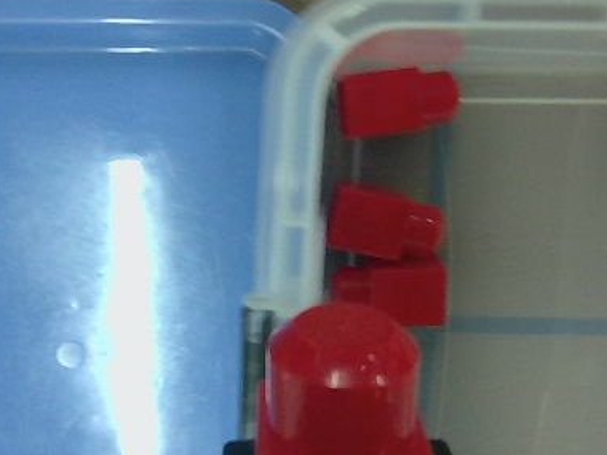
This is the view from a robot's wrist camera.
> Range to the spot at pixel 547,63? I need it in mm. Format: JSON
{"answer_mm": 384}
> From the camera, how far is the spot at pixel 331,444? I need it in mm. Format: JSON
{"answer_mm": 122}
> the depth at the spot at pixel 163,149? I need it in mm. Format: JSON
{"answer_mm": 389}
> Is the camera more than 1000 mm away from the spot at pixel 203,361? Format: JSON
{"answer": false}
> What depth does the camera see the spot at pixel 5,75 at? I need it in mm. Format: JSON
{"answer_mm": 377}
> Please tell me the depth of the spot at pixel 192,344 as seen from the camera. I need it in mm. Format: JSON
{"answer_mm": 412}
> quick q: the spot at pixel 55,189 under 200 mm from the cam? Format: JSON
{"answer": false}
